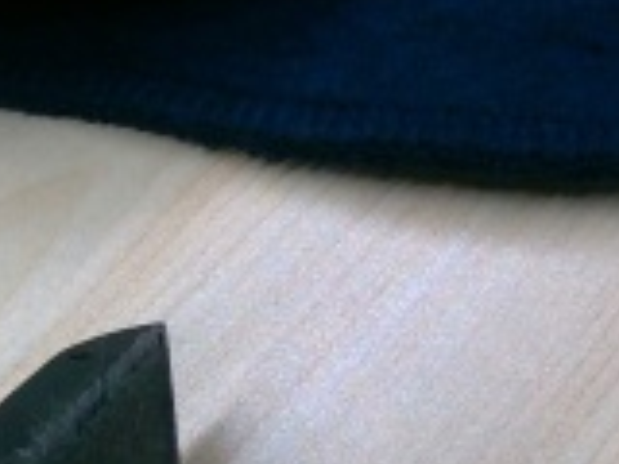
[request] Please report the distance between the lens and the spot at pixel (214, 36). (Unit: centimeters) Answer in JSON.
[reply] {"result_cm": 13.8}
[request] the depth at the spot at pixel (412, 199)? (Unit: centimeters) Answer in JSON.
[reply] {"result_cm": 12.6}
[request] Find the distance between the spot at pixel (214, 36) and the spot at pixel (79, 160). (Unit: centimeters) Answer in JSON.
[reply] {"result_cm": 2.8}
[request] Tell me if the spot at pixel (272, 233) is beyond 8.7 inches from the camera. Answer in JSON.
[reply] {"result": false}
